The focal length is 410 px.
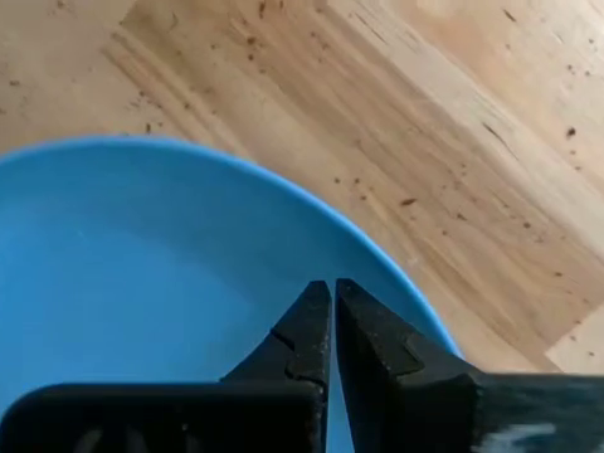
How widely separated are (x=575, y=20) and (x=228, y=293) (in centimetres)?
12.9

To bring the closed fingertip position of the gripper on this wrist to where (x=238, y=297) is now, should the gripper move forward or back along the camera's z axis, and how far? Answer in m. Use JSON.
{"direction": "forward", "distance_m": 0.021}

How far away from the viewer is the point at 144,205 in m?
0.126

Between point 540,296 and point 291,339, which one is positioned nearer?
point 291,339

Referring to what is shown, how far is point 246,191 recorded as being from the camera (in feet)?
0.406

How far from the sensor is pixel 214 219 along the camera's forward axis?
0.413 feet

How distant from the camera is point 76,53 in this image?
0.130 meters

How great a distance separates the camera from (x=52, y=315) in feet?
0.437

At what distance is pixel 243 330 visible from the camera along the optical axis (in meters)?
0.131

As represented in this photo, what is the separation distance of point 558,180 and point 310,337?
0.093 metres

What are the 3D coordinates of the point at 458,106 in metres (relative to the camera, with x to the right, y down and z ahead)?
(0.046, -0.035, 0.121)

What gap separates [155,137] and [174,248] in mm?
36

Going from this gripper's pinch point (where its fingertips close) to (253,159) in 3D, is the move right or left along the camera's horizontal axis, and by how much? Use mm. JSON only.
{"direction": "left", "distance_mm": 23}

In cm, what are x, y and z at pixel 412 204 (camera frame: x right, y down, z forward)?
(3.3, -0.7, 12.4)

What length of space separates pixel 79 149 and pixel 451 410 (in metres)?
0.122

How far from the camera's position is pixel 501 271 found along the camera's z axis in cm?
12.3

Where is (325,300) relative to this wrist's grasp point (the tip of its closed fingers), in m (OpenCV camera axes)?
(-0.003, -0.002, -0.017)

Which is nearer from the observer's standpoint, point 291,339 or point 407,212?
point 291,339

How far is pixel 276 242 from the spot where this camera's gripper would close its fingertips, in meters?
0.027

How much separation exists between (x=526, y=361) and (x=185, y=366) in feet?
0.350

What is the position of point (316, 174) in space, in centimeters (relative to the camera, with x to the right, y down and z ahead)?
(0.4, -1.6, 12.6)

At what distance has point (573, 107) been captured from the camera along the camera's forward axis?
0.118 meters

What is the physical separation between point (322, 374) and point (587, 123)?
10.9 cm

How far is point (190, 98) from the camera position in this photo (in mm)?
128
